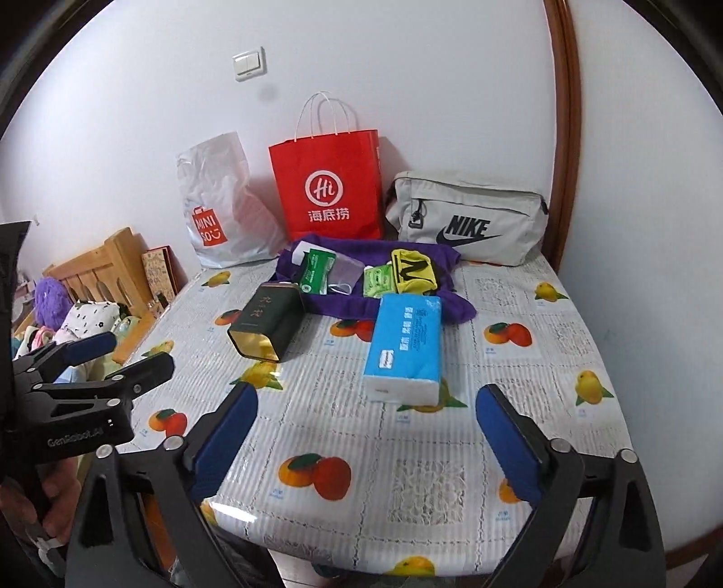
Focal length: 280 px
<question>If each object's y is its pixel distance from the top edge of the image, which is nearer zero, the green packet located at x=377, y=278 or the blue tissue pack located at x=402, y=370?</question>
<answer>the green packet</answer>
<question>Scanning the picture right to left like Arabic text, which would you reach first, the Nike pouch located at x=493, y=223 or the green packet located at x=377, y=278?</question>
<answer>the Nike pouch</answer>
<question>Rebuilding this photo as paper cutout layers, should the blue tissue pack located at x=402, y=370 be placed in front of the yellow pouch located at x=412, y=272?</question>
<answer>yes</answer>
<question>If the Nike pouch located at x=493, y=223 slid into the green packet located at x=377, y=278, which way would the green packet located at x=377, y=278 get knocked from the camera's view, left or right?</question>
<answer>left</answer>
